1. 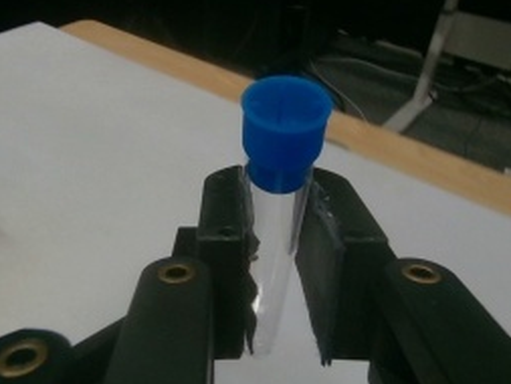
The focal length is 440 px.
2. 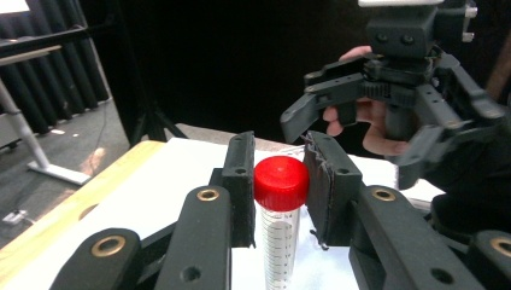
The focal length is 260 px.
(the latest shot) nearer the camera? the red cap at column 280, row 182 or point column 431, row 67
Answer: The red cap at column 280, row 182.
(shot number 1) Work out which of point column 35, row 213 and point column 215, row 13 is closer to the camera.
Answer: Point column 35, row 213.
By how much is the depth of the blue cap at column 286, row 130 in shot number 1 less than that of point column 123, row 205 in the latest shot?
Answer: 15.9 inches.
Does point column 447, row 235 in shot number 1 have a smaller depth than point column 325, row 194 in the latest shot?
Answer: No.
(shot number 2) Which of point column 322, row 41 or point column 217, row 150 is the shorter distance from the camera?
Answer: Point column 217, row 150.
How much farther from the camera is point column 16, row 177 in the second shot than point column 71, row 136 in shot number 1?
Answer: 43.2 inches.
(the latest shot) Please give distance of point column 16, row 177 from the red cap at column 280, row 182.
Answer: 82.2 inches.
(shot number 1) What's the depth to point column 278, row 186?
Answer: 2.9 inches.
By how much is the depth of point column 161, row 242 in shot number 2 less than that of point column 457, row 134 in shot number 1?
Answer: 63.9 inches.
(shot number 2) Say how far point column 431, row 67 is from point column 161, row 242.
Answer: 9.0 inches.
